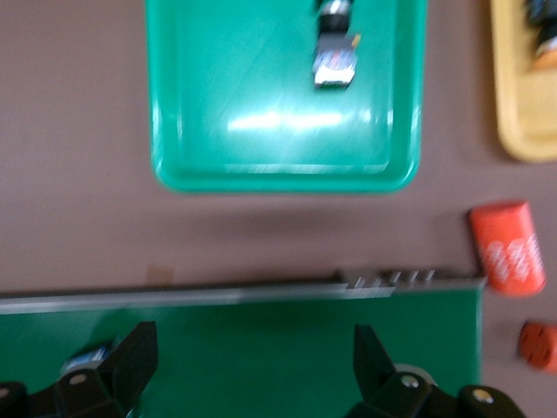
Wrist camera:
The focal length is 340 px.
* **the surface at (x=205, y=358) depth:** 11.4 in
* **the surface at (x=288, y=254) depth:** 13.8 in
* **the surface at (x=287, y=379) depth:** 11.4 in
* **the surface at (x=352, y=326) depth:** 11.1 in
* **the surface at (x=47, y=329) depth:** 11.5 in
